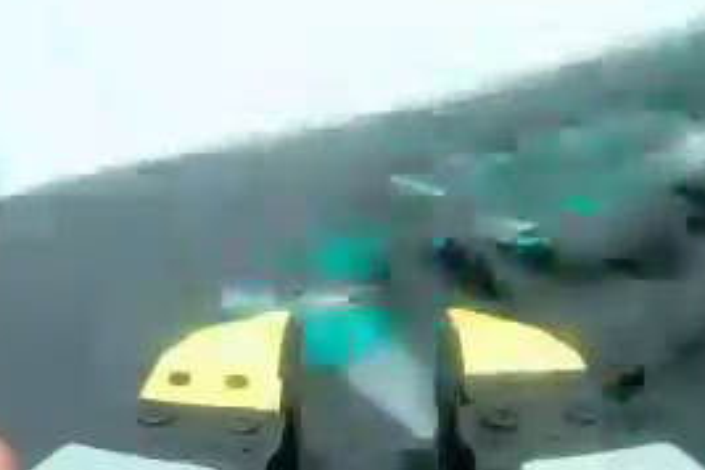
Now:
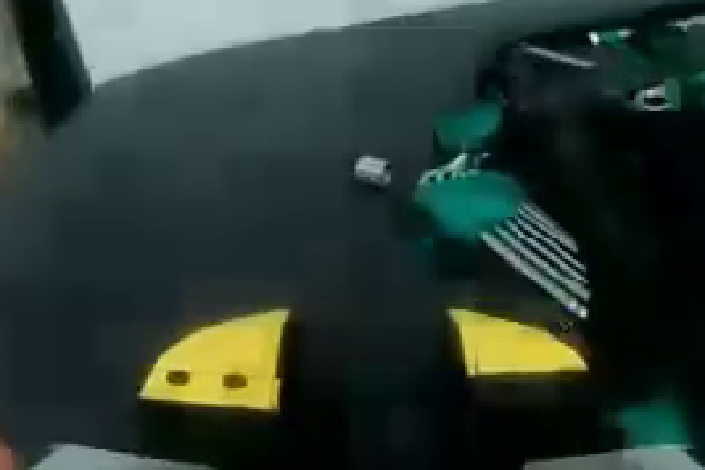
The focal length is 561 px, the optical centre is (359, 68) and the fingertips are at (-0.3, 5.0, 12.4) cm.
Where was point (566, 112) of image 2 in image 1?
[436, 242]
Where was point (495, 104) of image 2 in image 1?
[374, 223]
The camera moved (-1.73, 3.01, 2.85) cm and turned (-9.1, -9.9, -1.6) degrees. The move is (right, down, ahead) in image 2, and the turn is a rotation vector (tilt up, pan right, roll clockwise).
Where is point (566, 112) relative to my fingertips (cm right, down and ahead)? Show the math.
In image 1: (436, 242)
Lens distortion: too large to triangulate
Estimated depth ≈ 27.1 cm
Right of the camera ≈ 10.5 cm
Down from the camera ≈ 2.2 cm
From the fingertips = (right, down, depth) − fingertips = (10.5, 2.2, 27.1) − (-0.3, 5.0, 12.4) = (10.8, -2.8, 14.7) cm
Would closing now pinch that exact spot? no
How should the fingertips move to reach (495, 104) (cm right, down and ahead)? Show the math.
In image 1: (374, 223)
Lens distortion: too large to triangulate
Estimated depth ≈ 35.0 cm
Right of the camera = (x − centre x) × depth ÷ focal length = (495 − 359) × 35.0 ÷ 561 = 8.5 cm
Down from the camera = (y − centre y) × depth ÷ focal length = (104 − 68) × 35.0 ÷ 561 = 2.2 cm
From the fingertips = (right, down, depth) − fingertips = (8.5, 2.2, 35.0) − (-0.3, 5.0, 12.4) = (8.8, -2.8, 22.6) cm
Would closing now pinch that exact spot? no
